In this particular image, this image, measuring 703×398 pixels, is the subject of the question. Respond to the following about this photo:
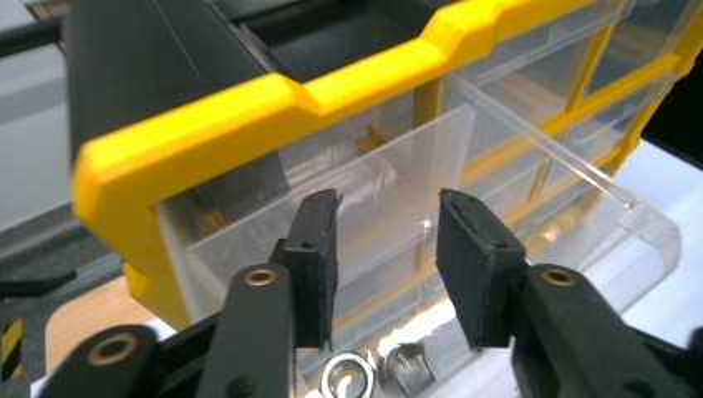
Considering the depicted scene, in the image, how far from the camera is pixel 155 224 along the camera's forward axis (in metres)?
0.111

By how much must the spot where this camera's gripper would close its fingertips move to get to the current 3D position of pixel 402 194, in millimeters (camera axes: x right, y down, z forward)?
(11, -9, 38)

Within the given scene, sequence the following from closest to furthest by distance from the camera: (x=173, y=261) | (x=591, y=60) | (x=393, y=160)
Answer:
(x=173, y=261), (x=393, y=160), (x=591, y=60)

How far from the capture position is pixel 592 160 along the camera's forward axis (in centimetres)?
33.3

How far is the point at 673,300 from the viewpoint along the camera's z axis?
1.190 feet

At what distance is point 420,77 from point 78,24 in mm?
157

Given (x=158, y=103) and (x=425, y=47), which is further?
(x=425, y=47)

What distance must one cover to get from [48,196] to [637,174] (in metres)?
1.686

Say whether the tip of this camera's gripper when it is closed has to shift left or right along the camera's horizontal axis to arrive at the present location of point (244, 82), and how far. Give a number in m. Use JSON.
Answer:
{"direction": "left", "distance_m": 0.044}

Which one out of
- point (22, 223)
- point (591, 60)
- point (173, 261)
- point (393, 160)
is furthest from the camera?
point (22, 223)

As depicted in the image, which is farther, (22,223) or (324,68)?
(22,223)

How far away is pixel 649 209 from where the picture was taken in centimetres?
9.8

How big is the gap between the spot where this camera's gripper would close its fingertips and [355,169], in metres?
0.023

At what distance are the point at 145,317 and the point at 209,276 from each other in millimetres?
395

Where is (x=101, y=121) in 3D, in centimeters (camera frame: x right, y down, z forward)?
(-7.7, -2.4, 10.9)

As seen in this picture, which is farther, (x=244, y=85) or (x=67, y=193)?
(x=67, y=193)

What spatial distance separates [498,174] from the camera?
0.232 m

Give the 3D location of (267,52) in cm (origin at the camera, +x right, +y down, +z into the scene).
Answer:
(-3.3, -5.7, 13.9)

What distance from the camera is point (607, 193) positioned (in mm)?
105

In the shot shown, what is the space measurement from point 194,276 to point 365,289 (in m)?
0.179

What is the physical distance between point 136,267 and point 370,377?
94mm

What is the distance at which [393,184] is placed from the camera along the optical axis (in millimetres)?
143

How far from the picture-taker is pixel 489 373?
336 millimetres

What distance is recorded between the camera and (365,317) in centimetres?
27.2

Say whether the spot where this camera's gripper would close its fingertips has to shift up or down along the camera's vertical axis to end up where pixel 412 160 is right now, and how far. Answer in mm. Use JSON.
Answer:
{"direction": "up", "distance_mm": 22}

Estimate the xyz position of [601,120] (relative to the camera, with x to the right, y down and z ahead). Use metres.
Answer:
(0.181, -0.058, 0.260)

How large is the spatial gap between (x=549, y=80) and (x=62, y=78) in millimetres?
1360
